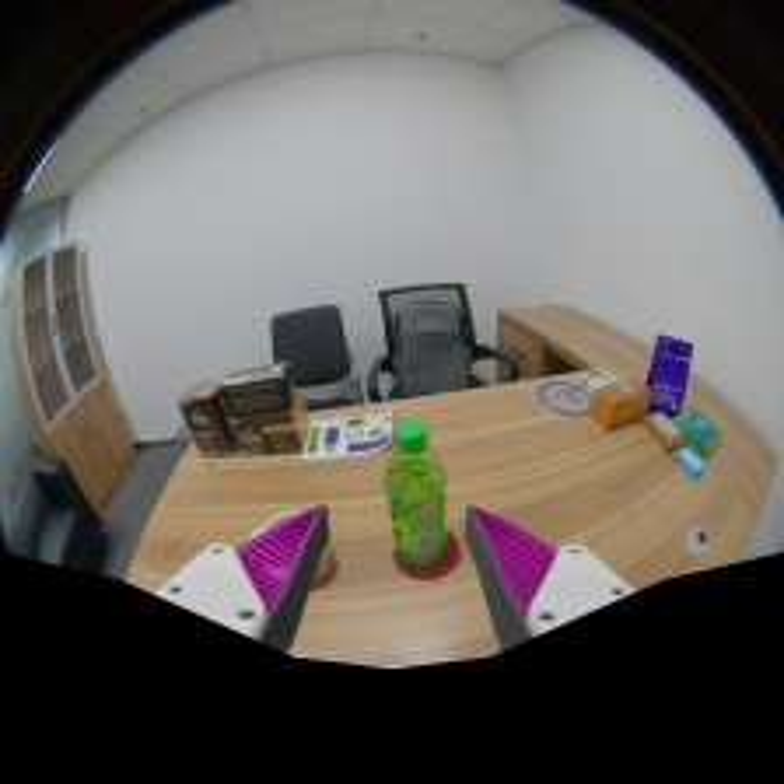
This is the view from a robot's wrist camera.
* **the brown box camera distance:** 48.9 cm
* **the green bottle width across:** 5.4 cm
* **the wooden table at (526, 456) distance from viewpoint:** 50.1 cm
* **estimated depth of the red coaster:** 33.2 cm
